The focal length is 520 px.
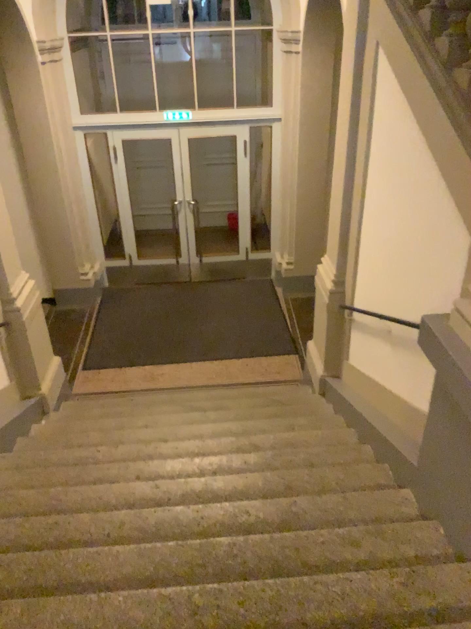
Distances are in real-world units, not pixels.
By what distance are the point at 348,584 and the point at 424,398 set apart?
1.30m

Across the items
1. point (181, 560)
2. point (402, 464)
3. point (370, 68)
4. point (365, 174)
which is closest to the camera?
point (181, 560)

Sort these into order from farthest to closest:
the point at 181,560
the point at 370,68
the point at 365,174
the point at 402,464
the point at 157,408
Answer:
the point at 157,408 → the point at 365,174 → the point at 370,68 → the point at 402,464 → the point at 181,560

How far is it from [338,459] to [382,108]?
225 centimetres

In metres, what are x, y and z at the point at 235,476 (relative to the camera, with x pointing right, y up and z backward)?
(0.01, -1.04, -3.22)

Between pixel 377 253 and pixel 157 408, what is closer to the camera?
pixel 377 253

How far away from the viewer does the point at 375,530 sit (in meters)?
2.49

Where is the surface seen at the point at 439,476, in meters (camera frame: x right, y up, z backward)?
(0.95, -0.79, -2.44)

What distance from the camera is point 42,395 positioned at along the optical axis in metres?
4.77

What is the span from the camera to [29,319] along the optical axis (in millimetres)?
4594

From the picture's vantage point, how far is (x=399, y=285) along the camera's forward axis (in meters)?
3.32

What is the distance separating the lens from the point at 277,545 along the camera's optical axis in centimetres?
242

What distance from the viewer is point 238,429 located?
163 inches

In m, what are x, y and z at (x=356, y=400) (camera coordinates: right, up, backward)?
(0.98, -0.75, -4.24)

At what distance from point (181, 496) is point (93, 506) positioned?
488 millimetres

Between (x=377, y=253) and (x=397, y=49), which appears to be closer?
(x=397, y=49)

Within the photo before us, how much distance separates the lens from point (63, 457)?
3656 millimetres

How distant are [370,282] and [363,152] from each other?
939 mm

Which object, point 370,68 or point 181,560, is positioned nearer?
point 181,560

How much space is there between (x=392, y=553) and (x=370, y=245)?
214 centimetres

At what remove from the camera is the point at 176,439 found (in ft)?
12.9

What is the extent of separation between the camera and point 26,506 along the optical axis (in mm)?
2963

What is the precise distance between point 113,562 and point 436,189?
2380mm
